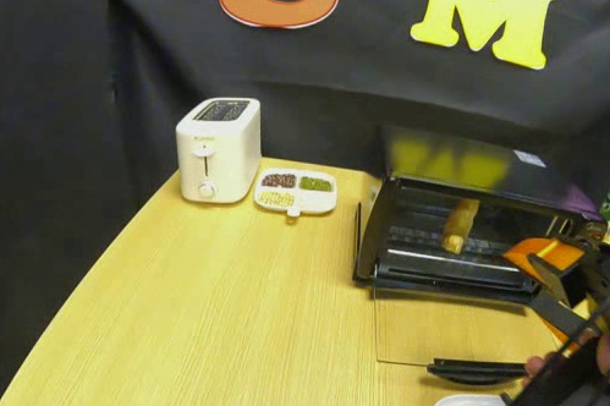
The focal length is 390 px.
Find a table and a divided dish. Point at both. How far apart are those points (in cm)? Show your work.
Table: pixel (240, 322), depth ≈ 46.9 cm
Divided dish: pixel (296, 191), depth ≈ 72.1 cm
Offset in the image plane ≈ 23.7 cm
Depth offset = 72.1 − 46.9 = 25.2 cm
Total distance = √(offset in the image plane² + depth offset²) = √(23.7² + 25.2²) = 34.6 cm
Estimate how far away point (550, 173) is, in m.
0.540
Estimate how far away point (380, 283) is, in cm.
52.8
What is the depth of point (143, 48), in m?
0.699
